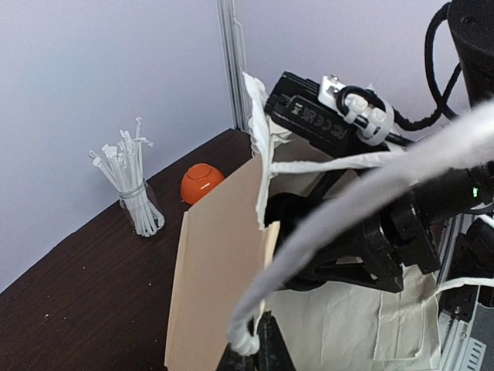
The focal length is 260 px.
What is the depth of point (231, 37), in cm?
69.5
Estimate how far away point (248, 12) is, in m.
0.622
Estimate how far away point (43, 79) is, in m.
0.386
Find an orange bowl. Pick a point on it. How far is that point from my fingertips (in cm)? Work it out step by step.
Where the fingertips would meet: at (256, 326), depth ≈ 9.3 cm
Orange bowl: at (201, 178), depth ≈ 57.8 cm
Forward = object depth - fingertip depth = 57.8 - 9.3 = 48.5 cm
Right of the fingertips ≈ -12.0 cm
Down from the fingertips ≈ -8.6 cm
Distance = √(forward² + right² + down²) = √(48.5² + (-12.0)² + (-8.6)²) = 50.7 cm
